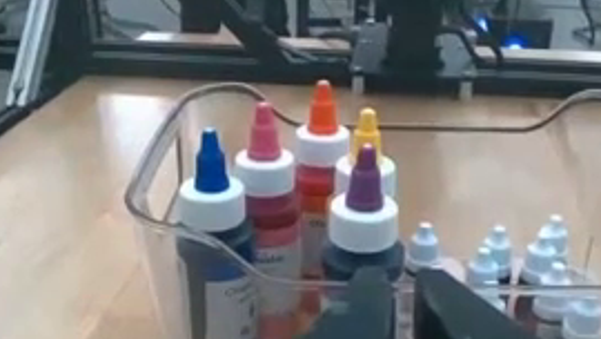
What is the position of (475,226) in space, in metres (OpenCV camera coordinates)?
(0.118, 0.038, 0.483)

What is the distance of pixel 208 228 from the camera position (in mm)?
293

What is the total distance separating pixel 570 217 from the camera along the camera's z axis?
498 mm

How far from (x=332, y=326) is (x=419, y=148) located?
21.17 inches

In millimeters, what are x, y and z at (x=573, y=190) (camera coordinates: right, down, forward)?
(206, 16, 537)

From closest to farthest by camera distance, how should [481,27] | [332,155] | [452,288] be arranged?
[452,288], [332,155], [481,27]

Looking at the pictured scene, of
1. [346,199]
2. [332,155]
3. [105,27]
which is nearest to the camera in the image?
[346,199]

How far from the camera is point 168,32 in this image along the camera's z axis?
0.901 metres

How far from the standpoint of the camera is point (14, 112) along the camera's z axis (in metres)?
0.680

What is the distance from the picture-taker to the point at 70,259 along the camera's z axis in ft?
1.454

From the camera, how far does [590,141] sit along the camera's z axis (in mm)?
552

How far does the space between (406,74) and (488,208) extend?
0.868 feet

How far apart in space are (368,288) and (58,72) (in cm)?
74.7

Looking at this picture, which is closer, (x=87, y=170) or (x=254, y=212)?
(x=254, y=212)

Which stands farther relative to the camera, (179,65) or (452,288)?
(179,65)

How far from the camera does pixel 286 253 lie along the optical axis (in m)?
0.321

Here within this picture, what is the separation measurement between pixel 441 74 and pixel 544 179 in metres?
0.214

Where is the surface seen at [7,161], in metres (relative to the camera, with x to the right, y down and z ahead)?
(-0.232, -0.006, 0.585)

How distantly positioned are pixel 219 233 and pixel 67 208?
249 millimetres

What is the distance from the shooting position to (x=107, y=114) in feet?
2.259

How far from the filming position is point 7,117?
672 mm

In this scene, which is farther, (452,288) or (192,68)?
(192,68)
